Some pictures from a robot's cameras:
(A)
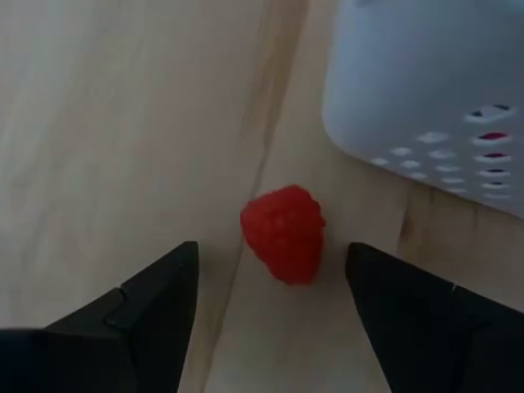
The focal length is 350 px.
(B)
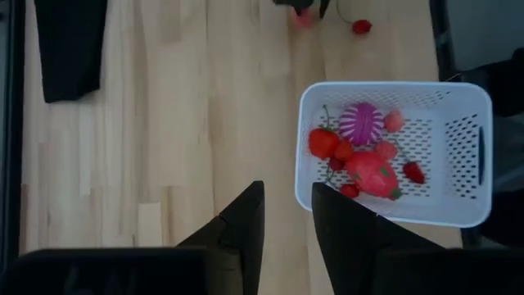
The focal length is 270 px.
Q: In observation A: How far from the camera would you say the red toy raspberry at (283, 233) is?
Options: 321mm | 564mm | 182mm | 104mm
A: 104mm
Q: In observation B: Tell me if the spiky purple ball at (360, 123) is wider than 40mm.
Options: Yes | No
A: Yes
